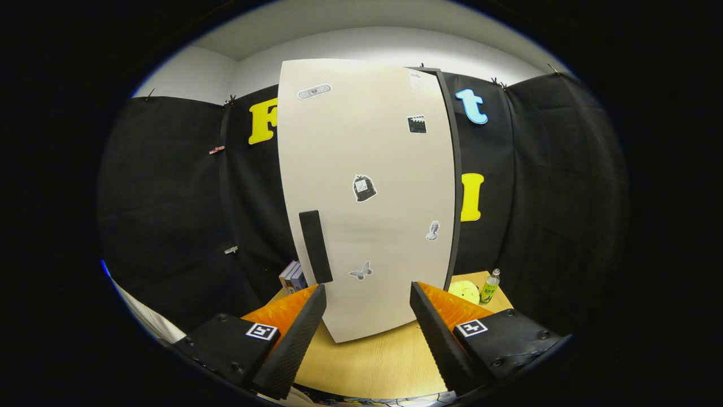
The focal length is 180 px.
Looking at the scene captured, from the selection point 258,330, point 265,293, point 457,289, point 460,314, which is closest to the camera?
point 258,330

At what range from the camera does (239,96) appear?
2.635 feet

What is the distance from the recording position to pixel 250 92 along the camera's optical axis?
80.1 cm

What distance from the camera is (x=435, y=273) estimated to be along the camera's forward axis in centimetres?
43.5

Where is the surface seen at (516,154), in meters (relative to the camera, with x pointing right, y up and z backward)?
(0.936, 0.404, -0.809)

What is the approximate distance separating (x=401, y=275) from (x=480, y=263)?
0.998 metres

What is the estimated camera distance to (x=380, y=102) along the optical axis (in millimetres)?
293

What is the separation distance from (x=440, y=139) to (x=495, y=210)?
0.884m

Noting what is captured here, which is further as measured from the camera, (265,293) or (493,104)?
(265,293)

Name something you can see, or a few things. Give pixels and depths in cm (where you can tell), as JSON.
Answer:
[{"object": "tall cream shoe cabinet", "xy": [367, 192], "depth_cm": 32.2}, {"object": "wooden table", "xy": [373, 361]}, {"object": "small green bottle", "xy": [490, 286], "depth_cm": 56.0}, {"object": "dark vertical handle", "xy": [315, 246], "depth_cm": 30.2}]

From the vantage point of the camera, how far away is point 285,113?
0.805ft

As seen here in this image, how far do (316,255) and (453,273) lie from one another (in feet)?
3.684

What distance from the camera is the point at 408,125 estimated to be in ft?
1.051

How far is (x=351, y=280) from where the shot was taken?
35.2 centimetres

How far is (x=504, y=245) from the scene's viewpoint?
3.194 feet

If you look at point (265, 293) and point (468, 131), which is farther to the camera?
point (265, 293)

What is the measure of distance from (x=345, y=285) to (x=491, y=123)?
1208 mm

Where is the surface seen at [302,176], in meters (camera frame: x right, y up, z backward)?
(-0.101, 0.064, -0.279)
